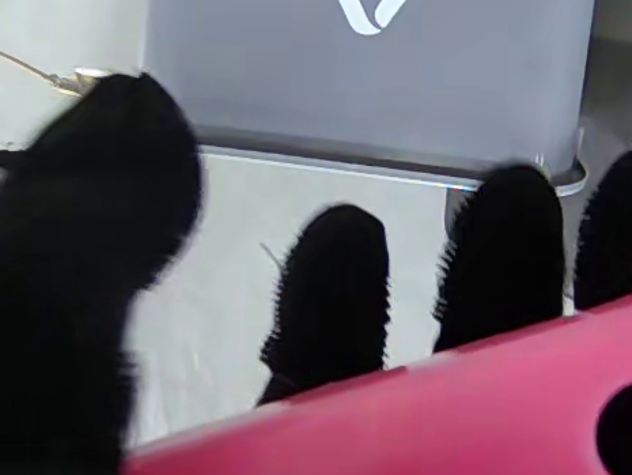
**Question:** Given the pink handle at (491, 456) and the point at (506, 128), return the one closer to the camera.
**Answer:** The pink handle at (491, 456) sits closer.

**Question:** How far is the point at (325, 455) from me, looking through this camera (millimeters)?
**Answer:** Estimated at 73 mm.

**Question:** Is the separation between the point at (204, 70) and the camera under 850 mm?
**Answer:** yep

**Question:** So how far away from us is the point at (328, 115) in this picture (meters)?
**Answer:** Roughly 0.347 m from the viewpoint.

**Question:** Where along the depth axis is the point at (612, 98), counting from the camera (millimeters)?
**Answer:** Its depth is about 461 mm.

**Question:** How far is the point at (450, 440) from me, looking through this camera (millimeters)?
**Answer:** Estimated at 71 mm.

